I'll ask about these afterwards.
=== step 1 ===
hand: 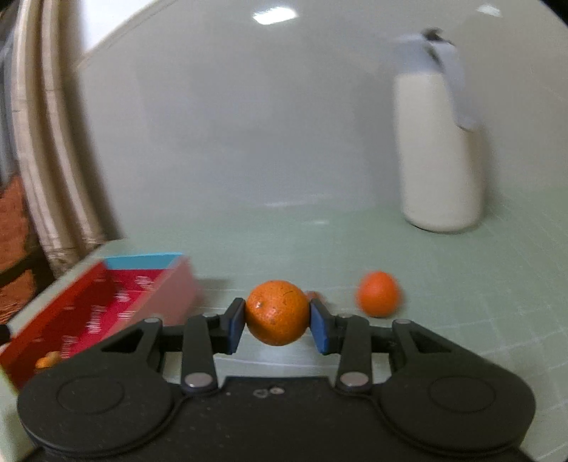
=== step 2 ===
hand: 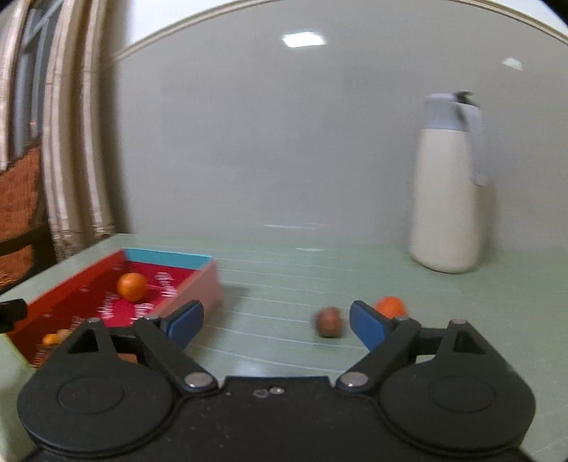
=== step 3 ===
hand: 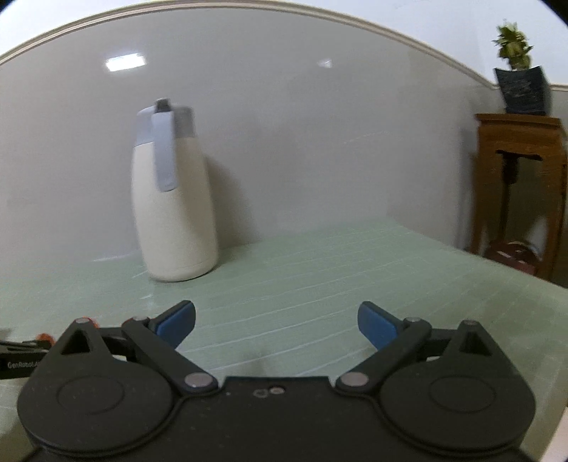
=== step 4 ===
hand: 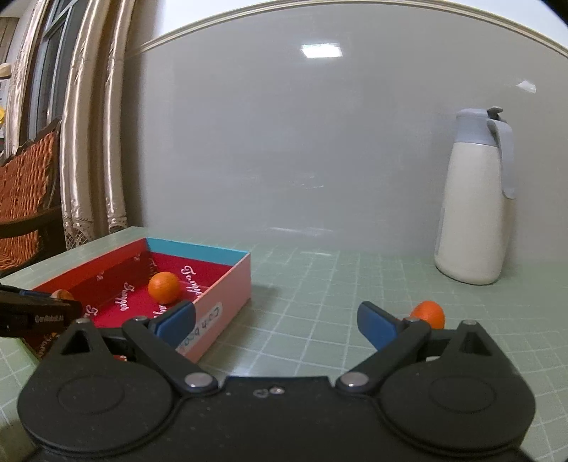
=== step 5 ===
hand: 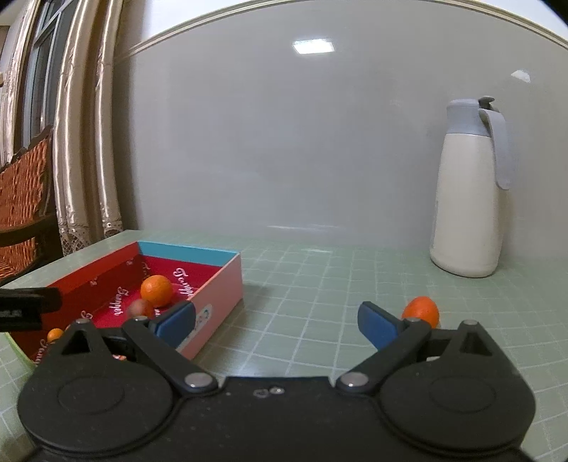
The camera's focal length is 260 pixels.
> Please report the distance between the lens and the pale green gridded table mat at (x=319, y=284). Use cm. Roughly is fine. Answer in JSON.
{"result_cm": 34}
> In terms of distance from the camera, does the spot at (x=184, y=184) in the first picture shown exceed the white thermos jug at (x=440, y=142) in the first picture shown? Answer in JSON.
{"result": true}
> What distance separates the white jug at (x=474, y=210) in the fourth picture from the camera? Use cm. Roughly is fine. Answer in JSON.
{"result_cm": 30}
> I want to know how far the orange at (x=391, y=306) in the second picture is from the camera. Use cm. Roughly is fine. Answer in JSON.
{"result_cm": 23}
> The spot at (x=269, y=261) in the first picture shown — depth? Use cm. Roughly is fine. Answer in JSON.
{"result_cm": 35}
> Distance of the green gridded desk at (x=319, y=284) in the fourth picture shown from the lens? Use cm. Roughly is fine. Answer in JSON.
{"result_cm": 35}
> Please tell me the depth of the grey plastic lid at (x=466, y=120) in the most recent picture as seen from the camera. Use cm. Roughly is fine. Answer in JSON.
{"result_cm": 27}
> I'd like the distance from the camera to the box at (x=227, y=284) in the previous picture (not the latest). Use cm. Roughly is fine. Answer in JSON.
{"result_cm": 25}
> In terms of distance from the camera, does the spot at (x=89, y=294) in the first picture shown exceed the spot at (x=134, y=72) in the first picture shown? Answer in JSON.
{"result": false}
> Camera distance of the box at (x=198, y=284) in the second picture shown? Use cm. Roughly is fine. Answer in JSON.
{"result_cm": 27}
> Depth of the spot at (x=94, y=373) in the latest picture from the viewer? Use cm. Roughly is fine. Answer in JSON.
{"result_cm": 5}
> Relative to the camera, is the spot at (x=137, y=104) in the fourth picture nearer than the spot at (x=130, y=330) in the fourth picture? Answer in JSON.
{"result": false}
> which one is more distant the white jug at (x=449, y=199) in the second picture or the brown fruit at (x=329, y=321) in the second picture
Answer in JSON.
{"result": "white jug"}
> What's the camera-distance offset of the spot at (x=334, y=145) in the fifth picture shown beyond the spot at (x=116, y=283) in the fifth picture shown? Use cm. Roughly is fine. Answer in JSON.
{"result_cm": 16}
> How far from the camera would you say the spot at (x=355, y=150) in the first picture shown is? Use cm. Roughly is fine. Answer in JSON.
{"result_cm": 42}
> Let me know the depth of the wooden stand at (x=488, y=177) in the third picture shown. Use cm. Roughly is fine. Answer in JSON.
{"result_cm": 61}
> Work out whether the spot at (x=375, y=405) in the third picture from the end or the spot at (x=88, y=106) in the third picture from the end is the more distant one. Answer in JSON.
{"result": "spot at (x=88, y=106) in the third picture from the end"}
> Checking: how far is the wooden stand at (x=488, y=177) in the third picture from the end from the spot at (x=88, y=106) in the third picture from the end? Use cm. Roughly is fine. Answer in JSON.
{"result_cm": 105}
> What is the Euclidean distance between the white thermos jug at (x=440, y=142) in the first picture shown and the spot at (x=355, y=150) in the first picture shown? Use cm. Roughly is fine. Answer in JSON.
{"result_cm": 18}
